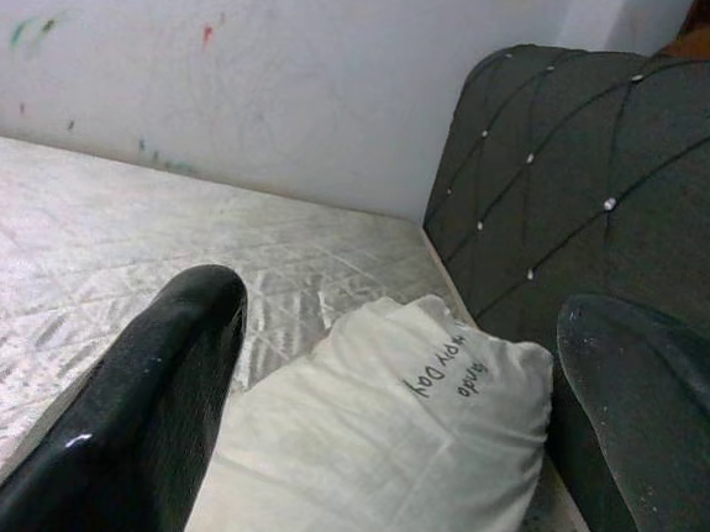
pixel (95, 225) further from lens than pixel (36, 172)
no
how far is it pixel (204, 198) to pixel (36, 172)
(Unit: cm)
38.3 cm
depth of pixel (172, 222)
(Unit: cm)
114.6 cm
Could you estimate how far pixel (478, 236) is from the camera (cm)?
108.8 cm
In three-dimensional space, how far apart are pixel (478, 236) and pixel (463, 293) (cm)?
13.1 cm
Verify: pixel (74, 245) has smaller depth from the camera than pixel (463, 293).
yes
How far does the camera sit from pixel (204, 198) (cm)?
133.1 cm
